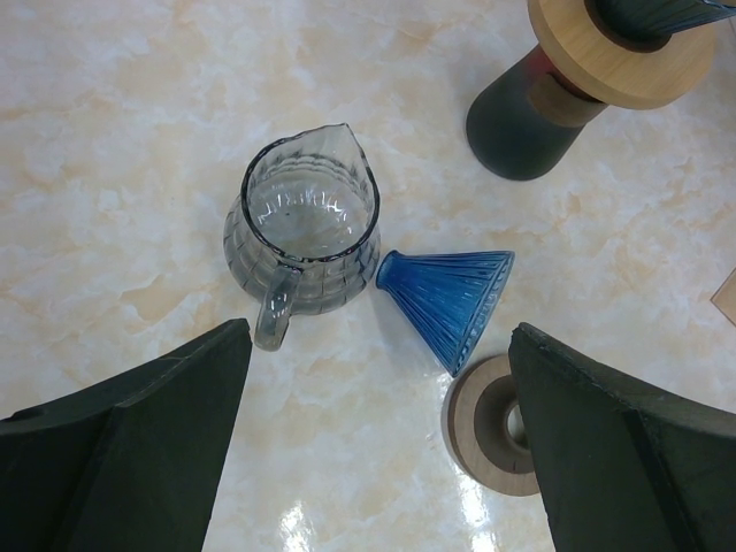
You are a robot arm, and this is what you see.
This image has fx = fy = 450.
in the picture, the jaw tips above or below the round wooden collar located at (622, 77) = below
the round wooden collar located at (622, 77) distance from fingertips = 21.7 cm
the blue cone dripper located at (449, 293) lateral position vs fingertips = right by 4.6 cm
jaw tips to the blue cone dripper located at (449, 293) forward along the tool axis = 9.7 cm
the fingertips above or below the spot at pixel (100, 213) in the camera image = below
